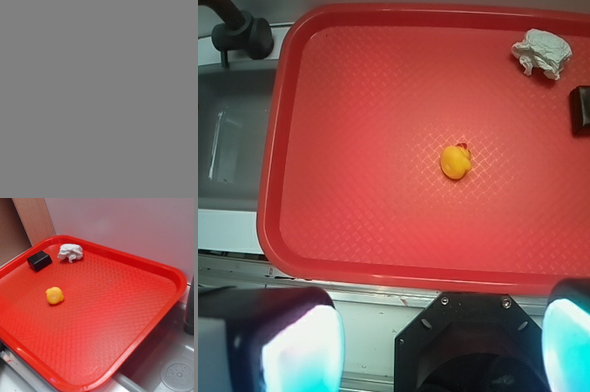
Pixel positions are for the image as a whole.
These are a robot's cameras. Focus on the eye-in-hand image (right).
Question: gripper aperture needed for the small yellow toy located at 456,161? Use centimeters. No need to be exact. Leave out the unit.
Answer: 3

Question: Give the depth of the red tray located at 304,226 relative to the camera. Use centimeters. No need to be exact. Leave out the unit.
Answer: 32

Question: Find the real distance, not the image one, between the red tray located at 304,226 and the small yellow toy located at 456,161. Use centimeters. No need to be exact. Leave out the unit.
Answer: 19

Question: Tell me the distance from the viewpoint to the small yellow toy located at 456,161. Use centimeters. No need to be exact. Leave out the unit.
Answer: 31

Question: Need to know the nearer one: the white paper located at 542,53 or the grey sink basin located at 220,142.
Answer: white paper

